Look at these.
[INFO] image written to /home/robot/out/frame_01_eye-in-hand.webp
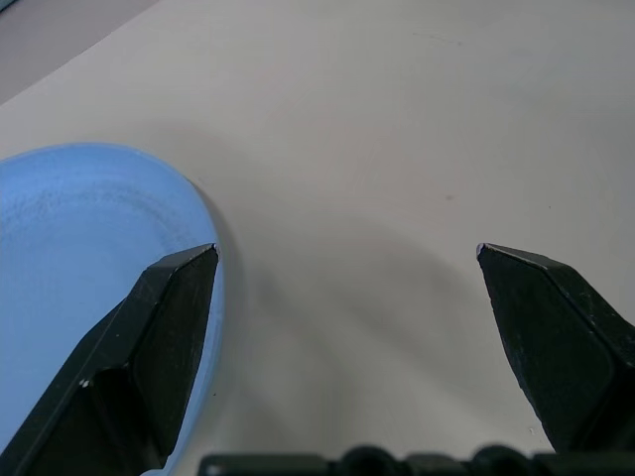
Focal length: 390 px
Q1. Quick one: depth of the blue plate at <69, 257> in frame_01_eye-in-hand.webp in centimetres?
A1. Approximately 18.9 centimetres.

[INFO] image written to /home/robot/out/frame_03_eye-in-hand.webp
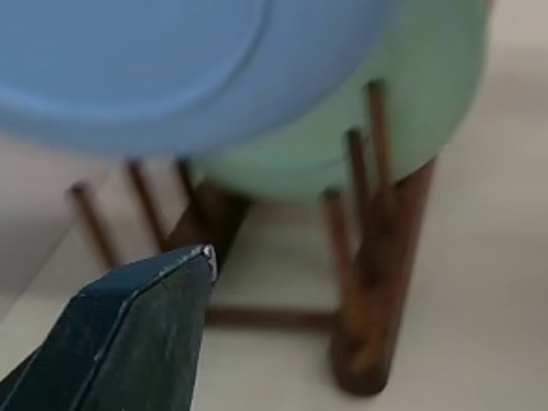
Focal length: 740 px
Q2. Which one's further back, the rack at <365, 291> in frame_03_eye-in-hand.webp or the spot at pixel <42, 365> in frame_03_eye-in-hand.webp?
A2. The rack at <365, 291> in frame_03_eye-in-hand.webp.

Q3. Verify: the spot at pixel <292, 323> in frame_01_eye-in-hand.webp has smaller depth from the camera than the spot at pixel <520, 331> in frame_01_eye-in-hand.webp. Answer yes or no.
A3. No.

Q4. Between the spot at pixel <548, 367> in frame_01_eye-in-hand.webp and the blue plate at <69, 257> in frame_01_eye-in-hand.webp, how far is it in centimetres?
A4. Approximately 20.1 centimetres.

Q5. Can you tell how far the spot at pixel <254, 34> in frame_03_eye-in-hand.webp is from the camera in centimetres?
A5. Approximately 20.2 centimetres.

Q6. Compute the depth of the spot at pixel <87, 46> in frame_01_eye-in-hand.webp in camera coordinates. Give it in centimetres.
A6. Approximately 29.9 centimetres.

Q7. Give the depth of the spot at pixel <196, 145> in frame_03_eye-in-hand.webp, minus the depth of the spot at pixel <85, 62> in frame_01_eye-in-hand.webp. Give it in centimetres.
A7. -4.7 centimetres.

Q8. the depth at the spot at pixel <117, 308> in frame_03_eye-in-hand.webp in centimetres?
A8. Approximately 7.8 centimetres.

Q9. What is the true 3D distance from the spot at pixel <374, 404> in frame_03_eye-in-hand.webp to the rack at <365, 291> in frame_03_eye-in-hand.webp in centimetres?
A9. Approximately 4.9 centimetres.

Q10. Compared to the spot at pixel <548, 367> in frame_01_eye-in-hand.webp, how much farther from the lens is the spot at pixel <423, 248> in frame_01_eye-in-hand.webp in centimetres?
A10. Approximately 8.0 centimetres.

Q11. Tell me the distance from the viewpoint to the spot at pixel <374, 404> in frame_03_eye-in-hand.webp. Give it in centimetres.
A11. Approximately 29.2 centimetres.

